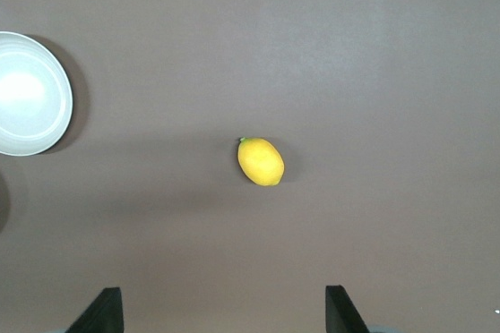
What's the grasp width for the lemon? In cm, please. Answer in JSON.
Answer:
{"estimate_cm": 6.8}
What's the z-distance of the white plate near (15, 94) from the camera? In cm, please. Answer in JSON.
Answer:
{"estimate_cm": 57.5}
